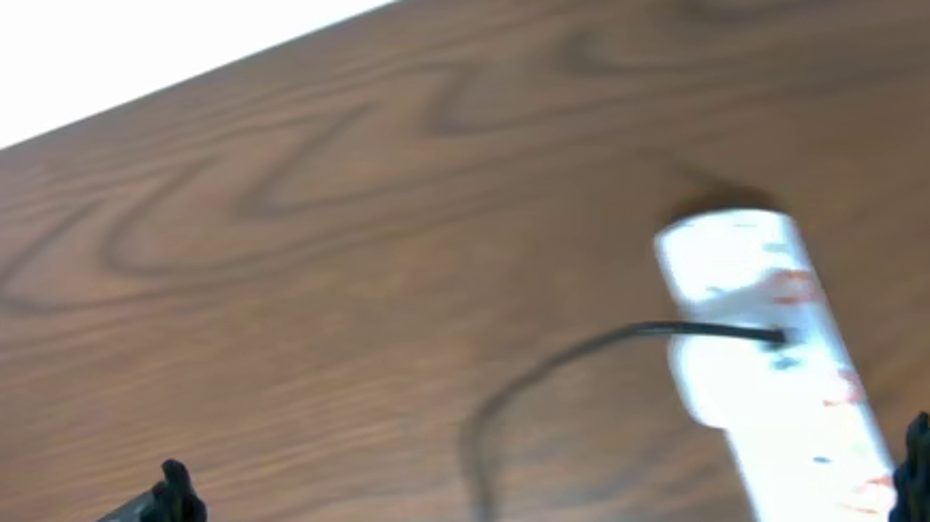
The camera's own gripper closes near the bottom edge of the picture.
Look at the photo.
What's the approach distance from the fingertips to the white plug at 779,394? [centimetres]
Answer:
The white plug at 779,394 is 19.7 centimetres ahead.
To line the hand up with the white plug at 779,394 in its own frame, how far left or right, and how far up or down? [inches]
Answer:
It's 4.6 inches right and 4.7 inches down.
